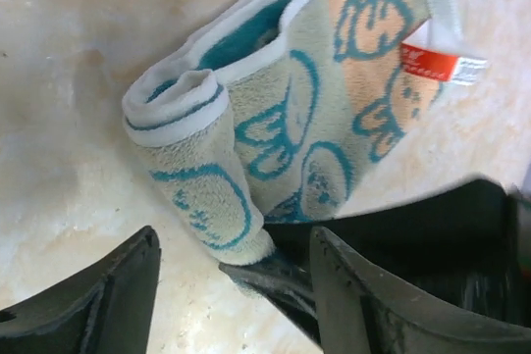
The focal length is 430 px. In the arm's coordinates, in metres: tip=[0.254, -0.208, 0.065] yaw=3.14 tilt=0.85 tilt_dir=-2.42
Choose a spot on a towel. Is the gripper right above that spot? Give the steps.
Towel: pixel (265, 114)
Where the gripper would land: (192, 214)
Error right in the image ~ 0.049 m
Error up in the image ~ 0.032 m
Image right, in the arm's axes = (cos(yaw), sin(yaw)) = (cos(3.14), sin(3.14)) = (-1.000, 0.002)
Image up, in the arm's axes = (-sin(yaw), cos(yaw)) = (-0.002, -1.000)
Move = error right * image right + error up * image up = 0.049 * (-1.000, 0.002) + 0.032 * (-0.002, -1.000) = (-0.049, -0.032) m
New position = tip + move = (0.254, -0.208) + (-0.049, -0.032) = (0.205, -0.240) m
Length of the move = sqrt((-0.049)**2 + (-0.032)**2) = 0.059 m
Lined up (within 0.02 m)? 0.059 >= 0.02, so no
